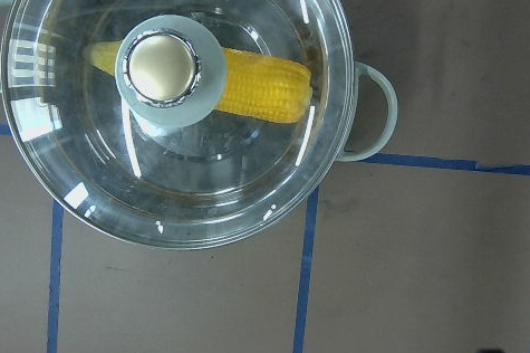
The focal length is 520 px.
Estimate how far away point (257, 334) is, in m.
0.512
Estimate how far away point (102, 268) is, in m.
0.504
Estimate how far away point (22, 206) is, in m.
0.497
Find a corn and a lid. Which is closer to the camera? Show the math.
Corn: at (268, 88), depth ≈ 39.1 cm
Lid: at (179, 93), depth ≈ 29.4 cm
Compare the depths: 29.4 < 39.1
Closer: lid
